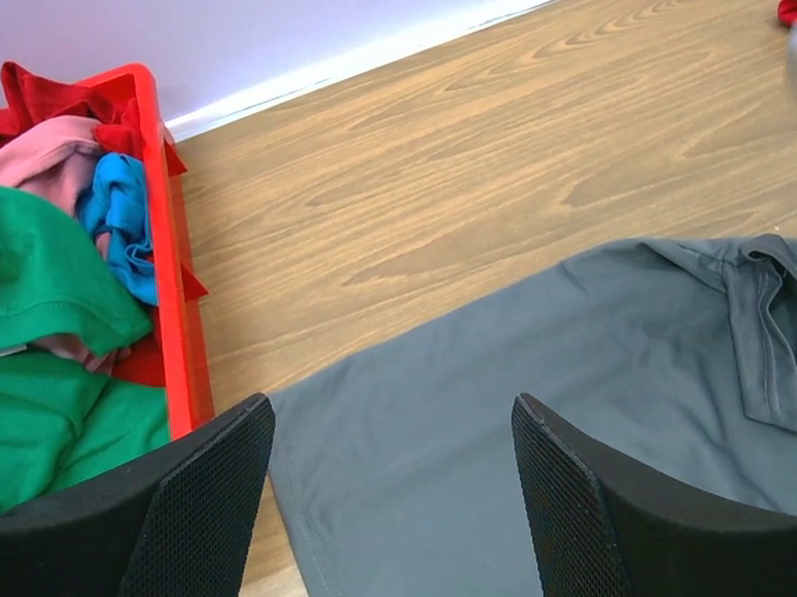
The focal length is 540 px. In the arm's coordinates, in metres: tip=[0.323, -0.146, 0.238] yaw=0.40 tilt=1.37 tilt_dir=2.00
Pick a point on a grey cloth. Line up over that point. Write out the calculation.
Grey cloth: at (696, 353)
Spot straight below the gripper: (453, 532)
Gap right in the image ~ 0.170 m
Gap up in the image ~ 0.109 m
Image right, in the arm's axes = (cos(yaw), sin(yaw)) = (cos(0.40), sin(0.40)) = (0.921, 0.389)
Image up, in the arm's axes = (-sin(yaw), cos(yaw)) = (-0.389, 0.921)
Move = gap right * image right + gap up * image up = 0.170 * (0.921, 0.389) + 0.109 * (-0.389, 0.921) = (0.114, 0.167) m
Target = tip + move = (0.323, -0.146) + (0.114, 0.167) = (0.437, 0.021) m
Length of the move = sqrt(0.114**2 + 0.167**2) = 0.202 m
Lined up to begin with (within 0.02 m)? 0.202 >= 0.02, so no
